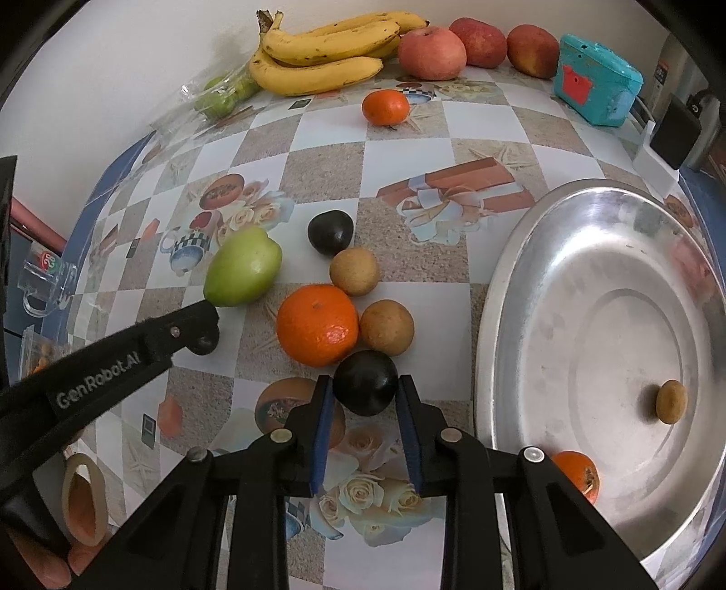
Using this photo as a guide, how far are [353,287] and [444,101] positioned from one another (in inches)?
8.08

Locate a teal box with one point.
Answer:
(597, 84)

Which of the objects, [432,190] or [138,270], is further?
[138,270]

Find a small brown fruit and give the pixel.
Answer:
[672, 402]

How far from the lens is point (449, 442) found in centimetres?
7.4

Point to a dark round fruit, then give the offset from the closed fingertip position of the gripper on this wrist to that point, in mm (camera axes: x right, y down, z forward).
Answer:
(365,382), offset (1, -7, -17)

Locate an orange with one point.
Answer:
[576,474]

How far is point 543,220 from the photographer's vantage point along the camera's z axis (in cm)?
11.1

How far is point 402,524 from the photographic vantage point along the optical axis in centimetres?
11.0

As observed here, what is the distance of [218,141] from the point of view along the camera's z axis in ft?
0.814

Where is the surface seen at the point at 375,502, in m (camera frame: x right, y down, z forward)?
(0.007, 0.096, 0.116)

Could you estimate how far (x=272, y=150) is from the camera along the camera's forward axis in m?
0.214

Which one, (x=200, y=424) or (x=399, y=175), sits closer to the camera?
(x=200, y=424)

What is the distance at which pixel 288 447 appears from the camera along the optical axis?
0.072 m

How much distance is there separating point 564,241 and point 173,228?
0.315m

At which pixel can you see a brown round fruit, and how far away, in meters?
(387, 327), 0.122 meters

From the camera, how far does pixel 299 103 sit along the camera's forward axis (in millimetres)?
237

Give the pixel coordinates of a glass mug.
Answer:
(46, 277)

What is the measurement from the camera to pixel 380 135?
0.191m

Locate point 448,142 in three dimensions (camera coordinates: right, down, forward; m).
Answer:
(0.066, -0.129, 0.176)

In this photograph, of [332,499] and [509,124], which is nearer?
[332,499]

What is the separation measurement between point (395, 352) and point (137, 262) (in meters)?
0.276

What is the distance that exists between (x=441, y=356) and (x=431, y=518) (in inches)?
3.36
